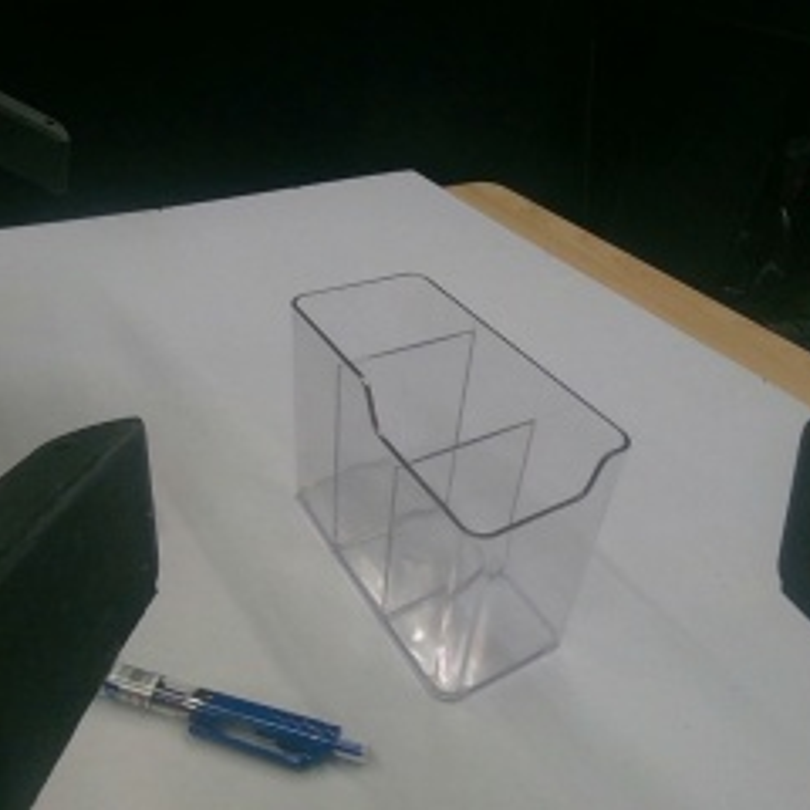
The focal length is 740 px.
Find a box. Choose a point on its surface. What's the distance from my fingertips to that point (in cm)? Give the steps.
Where the fingertips would meet: at (445, 461), depth ≈ 11.2 cm
Box: at (460, 460), depth ≈ 25.4 cm
Ahead = object depth − fingertip depth = 25.4 − 11.2 = 14.2 cm
Right of the fingertips ≈ 1.7 cm
Down from the fingertips ≈ 1.0 cm
Distance = √(ahead² + right² + down²) = √(14.2² + 1.7² + 1.0²) = 14.3 cm
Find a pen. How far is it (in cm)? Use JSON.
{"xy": [295, 740], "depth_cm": 23.5}
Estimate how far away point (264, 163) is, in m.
1.124
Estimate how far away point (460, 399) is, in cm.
30.1
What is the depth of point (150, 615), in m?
0.280
